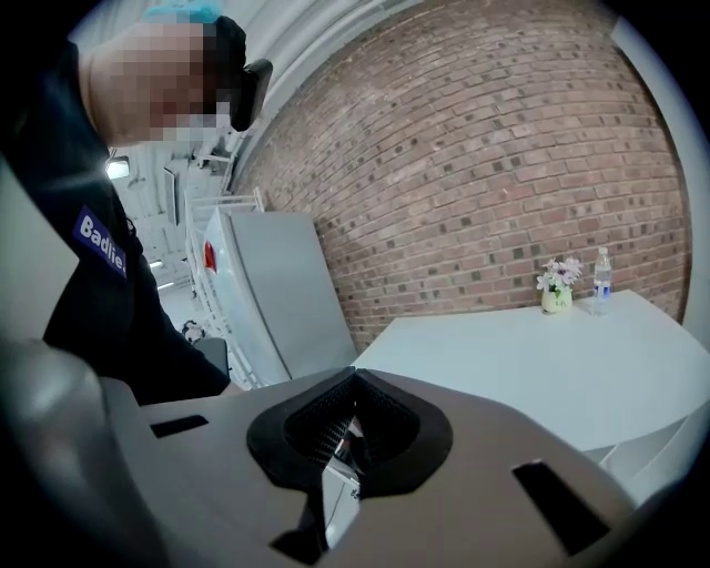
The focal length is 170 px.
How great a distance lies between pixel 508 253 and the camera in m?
0.453

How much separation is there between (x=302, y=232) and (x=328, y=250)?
0.178 meters

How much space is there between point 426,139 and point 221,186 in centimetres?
195.8

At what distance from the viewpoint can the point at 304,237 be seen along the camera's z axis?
31.14 inches

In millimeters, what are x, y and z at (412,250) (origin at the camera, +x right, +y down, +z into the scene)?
(228, -131, 653)

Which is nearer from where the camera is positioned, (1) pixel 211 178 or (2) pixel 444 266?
(2) pixel 444 266

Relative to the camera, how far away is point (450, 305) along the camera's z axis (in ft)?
2.046

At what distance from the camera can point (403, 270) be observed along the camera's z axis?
27.53 inches

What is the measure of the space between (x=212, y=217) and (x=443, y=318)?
983 mm

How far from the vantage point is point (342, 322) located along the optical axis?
0.925m

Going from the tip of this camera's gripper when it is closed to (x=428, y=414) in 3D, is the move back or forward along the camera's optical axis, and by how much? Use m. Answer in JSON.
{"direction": "back", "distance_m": 0.052}

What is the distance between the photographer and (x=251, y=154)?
110.9 centimetres

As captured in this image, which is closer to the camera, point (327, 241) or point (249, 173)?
point (327, 241)

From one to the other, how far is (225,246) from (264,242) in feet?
0.505

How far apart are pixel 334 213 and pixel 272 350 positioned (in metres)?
0.680

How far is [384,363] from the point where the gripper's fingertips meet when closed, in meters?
0.457

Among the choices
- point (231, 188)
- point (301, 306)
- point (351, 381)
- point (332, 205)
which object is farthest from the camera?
point (231, 188)

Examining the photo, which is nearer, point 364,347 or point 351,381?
point 351,381

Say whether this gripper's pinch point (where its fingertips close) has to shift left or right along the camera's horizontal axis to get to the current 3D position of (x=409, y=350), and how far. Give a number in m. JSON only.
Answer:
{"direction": "right", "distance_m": 0.188}

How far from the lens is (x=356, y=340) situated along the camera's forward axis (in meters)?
0.983

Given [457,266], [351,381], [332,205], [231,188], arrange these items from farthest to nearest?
[231,188], [332,205], [457,266], [351,381]

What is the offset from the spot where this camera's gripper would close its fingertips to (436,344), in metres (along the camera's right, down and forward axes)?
(0.272, 0.149, 0.396)

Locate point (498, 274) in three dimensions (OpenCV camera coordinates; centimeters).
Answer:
(50.5, -2.9, 49.1)

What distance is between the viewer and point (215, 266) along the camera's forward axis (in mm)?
593

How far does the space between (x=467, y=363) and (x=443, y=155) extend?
0.675 m

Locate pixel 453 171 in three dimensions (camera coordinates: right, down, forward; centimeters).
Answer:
(34.1, -38.9, 47.7)

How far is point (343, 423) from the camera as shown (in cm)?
8.5
